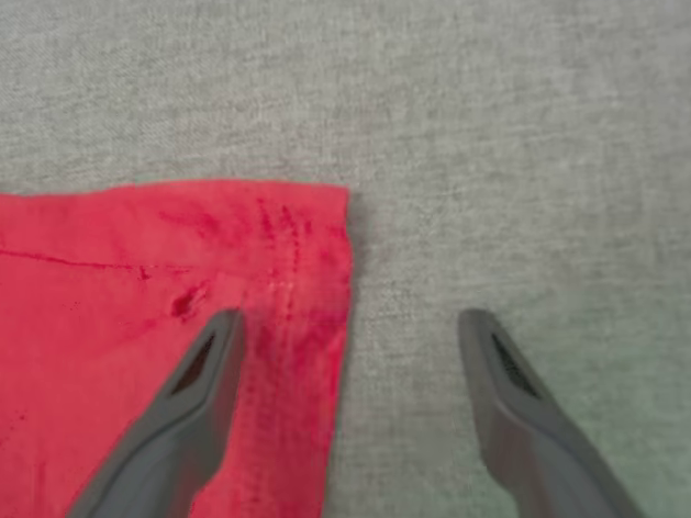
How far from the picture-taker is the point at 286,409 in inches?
4.23

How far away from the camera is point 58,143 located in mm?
141

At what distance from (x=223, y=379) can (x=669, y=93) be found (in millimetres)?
101

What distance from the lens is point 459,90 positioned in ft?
0.384

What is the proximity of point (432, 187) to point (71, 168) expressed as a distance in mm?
92

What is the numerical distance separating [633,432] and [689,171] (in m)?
0.051

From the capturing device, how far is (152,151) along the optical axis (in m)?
0.133

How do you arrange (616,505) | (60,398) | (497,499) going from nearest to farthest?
(616,505) → (497,499) → (60,398)

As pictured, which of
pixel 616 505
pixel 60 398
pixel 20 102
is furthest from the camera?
pixel 20 102

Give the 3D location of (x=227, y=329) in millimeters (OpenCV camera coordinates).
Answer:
(-22, 13, 97)

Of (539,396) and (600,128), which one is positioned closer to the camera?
(539,396)

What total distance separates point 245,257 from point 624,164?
79 mm

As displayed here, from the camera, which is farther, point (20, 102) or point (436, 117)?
point (20, 102)

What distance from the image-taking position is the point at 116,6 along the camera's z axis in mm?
149

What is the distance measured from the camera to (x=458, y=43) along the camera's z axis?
4.73 inches

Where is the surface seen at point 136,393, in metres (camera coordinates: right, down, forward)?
(-0.046, 0.029, 0.116)

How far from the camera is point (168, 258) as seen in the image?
12.2 centimetres

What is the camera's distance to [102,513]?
63 millimetres

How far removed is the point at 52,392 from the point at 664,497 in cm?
13.0

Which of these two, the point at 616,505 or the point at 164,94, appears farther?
the point at 164,94

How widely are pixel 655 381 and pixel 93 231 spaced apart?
125 mm

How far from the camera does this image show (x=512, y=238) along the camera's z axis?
10.7 centimetres

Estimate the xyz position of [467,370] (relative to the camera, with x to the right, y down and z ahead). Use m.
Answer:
(0.022, 0.020, 0.096)
